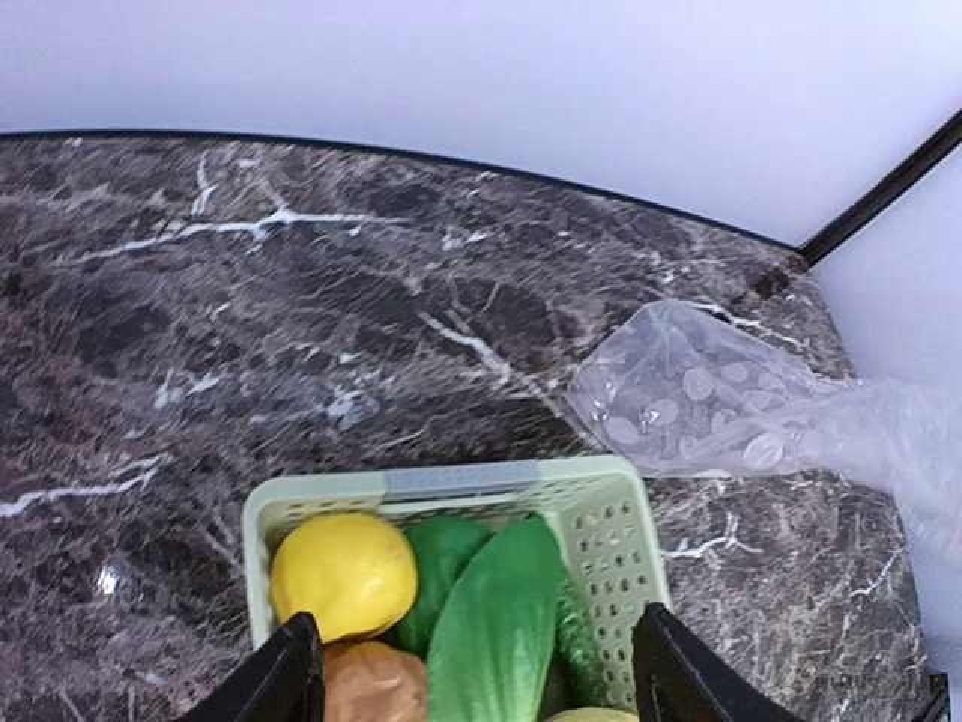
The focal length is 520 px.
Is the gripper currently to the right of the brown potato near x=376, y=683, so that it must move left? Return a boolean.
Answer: True
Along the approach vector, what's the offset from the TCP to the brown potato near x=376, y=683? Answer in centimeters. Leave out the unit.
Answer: 5.3
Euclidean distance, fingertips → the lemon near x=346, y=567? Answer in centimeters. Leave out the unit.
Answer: 13.2
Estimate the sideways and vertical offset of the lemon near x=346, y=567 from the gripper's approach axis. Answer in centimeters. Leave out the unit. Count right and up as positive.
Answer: -5.6, -7.8
